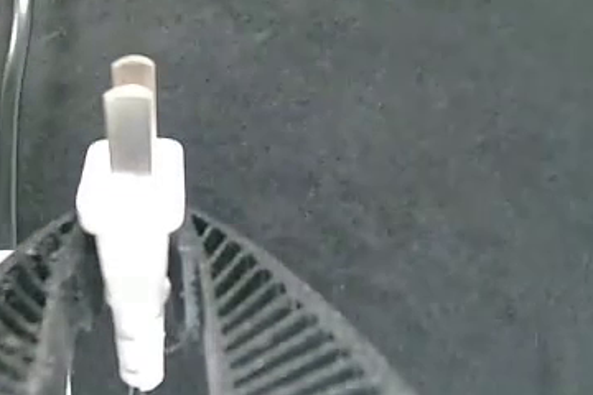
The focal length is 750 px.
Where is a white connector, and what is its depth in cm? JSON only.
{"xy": [132, 181], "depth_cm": 11.1}
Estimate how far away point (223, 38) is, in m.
0.22
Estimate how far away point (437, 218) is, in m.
0.22
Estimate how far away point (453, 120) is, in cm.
23.2
